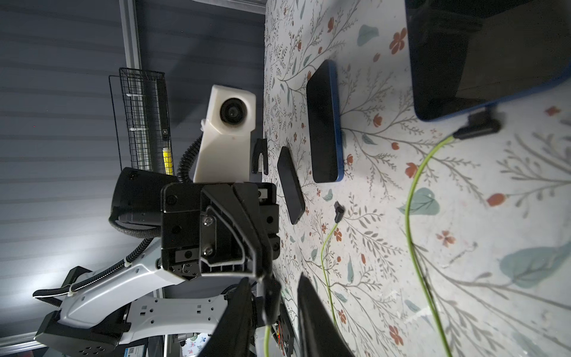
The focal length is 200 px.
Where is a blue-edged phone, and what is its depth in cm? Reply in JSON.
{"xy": [324, 123], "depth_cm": 26.8}
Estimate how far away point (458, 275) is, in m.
0.13
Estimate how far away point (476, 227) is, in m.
0.12
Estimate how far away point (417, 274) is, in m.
0.15
